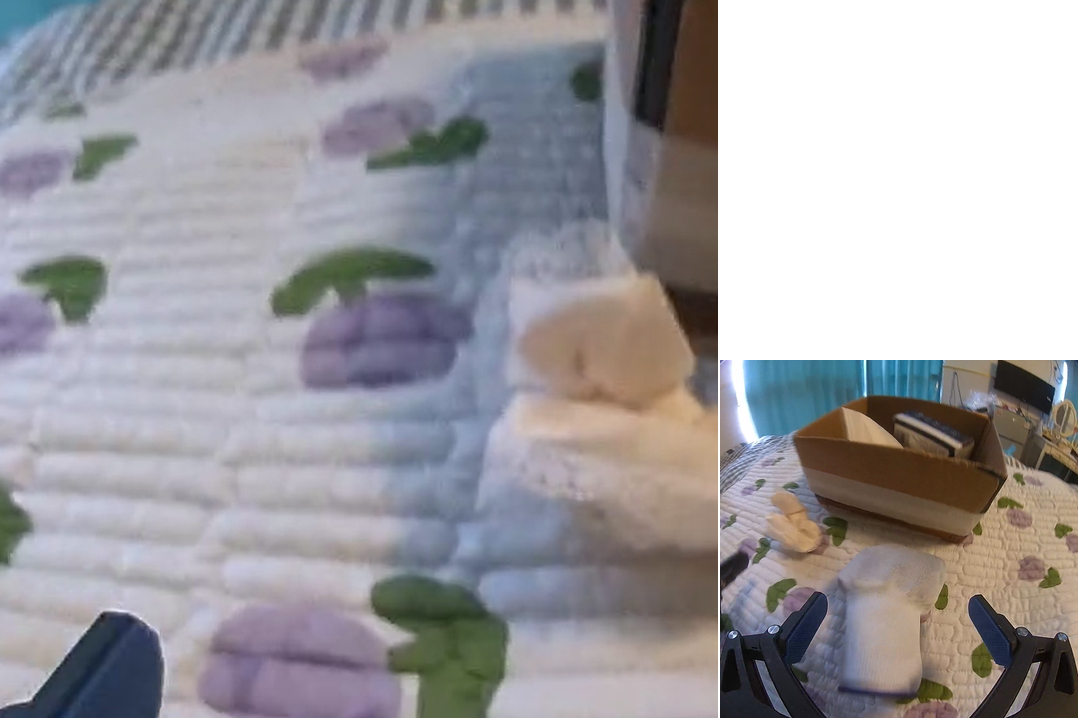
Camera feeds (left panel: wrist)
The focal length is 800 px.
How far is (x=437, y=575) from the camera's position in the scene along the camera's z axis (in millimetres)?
186

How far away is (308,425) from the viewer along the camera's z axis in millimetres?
223

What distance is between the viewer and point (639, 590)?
0.569ft

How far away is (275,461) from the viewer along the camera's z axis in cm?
21.6

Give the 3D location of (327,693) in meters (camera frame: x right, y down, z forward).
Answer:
(-0.009, 0.073, 0.167)

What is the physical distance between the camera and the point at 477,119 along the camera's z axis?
31.1 cm

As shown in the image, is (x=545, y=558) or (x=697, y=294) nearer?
(x=545, y=558)

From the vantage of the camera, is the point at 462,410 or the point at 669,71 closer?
the point at 669,71

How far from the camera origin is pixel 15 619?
183mm

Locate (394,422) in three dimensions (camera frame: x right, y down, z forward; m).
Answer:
(0.009, 0.017, 0.218)

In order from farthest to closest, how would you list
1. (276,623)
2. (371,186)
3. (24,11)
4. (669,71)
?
1. (24,11)
2. (371,186)
3. (276,623)
4. (669,71)

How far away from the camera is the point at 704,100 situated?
6.33 inches

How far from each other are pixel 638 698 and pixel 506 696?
2.9 centimetres

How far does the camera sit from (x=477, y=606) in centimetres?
17.9

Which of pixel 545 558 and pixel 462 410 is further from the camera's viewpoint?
pixel 462 410

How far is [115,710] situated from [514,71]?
0.31 meters

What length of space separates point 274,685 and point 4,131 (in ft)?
1.12

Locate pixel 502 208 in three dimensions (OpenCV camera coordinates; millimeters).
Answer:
(49, -52, 271)

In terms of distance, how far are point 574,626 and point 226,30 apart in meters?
0.39

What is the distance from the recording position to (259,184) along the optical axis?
0.31 m

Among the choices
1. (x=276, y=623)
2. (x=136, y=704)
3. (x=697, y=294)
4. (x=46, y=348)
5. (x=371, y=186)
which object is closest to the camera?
(x=136, y=704)

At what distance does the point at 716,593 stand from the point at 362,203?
7.19 inches

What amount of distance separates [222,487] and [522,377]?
0.09m
